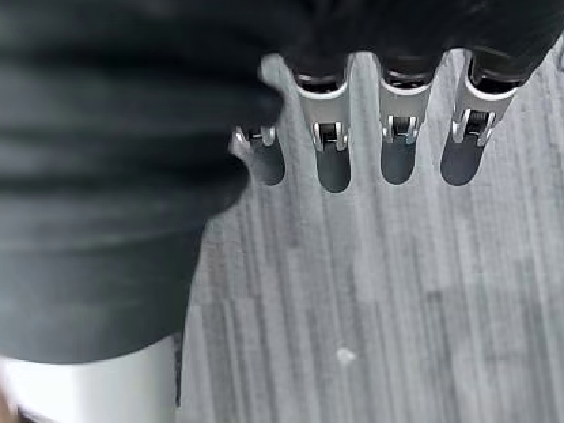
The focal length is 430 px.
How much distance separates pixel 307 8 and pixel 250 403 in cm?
71.3

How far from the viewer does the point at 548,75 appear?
22.17 inches

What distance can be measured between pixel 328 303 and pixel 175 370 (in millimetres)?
604

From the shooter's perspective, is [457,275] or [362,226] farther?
[362,226]

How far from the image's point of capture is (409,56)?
0.309 feet

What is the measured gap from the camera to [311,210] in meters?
0.69

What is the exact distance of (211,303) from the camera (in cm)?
74.8

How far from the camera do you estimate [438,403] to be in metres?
0.55

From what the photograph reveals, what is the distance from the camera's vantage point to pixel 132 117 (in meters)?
0.05

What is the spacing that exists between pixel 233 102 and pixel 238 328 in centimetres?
69.7

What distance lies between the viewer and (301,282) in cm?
67.6

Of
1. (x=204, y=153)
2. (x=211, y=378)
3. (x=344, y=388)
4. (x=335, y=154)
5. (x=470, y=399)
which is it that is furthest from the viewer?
(x=211, y=378)

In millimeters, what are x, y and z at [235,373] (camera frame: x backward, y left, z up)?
(-705, 80, -277)

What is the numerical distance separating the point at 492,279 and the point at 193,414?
21.70 inches

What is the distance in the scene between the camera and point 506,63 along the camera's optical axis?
0.11 metres

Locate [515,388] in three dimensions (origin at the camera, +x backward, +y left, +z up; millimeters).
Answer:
(-516, -308, -231)

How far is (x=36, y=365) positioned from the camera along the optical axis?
0.167ft

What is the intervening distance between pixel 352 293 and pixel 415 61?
545mm

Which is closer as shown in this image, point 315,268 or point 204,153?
point 204,153

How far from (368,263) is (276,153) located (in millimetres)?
507

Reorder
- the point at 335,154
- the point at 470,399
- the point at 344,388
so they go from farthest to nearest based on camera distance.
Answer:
1. the point at 344,388
2. the point at 470,399
3. the point at 335,154

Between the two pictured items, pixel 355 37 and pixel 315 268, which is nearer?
pixel 355 37

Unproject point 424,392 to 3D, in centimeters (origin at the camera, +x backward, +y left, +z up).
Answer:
(-56.4, -20.2, -25.6)
